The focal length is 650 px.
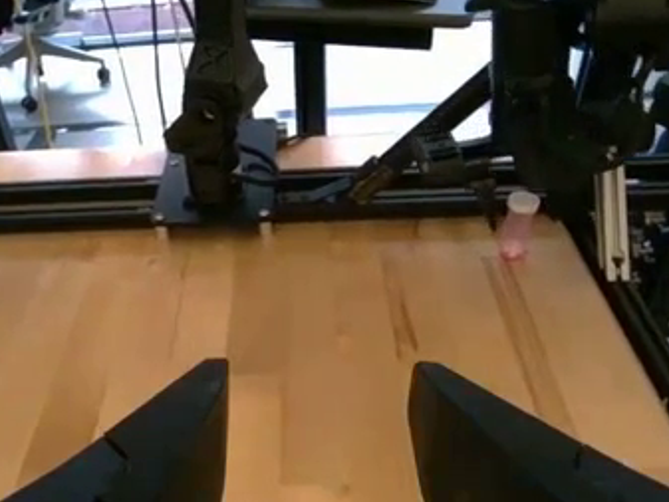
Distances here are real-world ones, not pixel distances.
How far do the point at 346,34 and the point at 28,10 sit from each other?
200.2cm

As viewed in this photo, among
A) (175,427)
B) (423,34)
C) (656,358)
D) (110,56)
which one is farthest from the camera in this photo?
(110,56)

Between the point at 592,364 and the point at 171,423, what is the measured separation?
1.677 ft

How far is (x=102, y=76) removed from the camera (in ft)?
9.869

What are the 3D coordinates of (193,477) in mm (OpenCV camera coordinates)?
(-17, 27, 75)

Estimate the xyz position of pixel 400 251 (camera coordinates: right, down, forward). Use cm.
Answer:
(6.2, 0.1, 64.3)

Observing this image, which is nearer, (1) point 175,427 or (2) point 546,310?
(1) point 175,427

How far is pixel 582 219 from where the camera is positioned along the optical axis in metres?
0.672

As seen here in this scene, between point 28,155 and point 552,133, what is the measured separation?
2.037 feet

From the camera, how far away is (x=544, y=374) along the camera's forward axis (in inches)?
20.47

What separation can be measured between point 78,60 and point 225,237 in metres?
2.705

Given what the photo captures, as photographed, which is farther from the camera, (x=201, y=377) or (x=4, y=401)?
(x=4, y=401)

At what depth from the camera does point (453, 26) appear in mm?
991

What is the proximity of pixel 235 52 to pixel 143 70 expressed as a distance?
106.41 inches

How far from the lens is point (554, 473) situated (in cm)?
6.9

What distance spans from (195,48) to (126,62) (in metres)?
2.808

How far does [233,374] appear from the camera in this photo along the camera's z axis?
51.4cm

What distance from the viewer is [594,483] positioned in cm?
6.7

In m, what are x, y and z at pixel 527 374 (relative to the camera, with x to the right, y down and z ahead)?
(0.149, 0.097, 0.520)

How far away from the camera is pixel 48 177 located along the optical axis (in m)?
0.749

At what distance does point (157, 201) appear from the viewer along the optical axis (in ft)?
2.184

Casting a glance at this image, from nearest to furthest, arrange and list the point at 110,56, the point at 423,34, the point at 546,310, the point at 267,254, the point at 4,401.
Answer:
1. the point at 4,401
2. the point at 546,310
3. the point at 267,254
4. the point at 423,34
5. the point at 110,56

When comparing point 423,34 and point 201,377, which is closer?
point 201,377
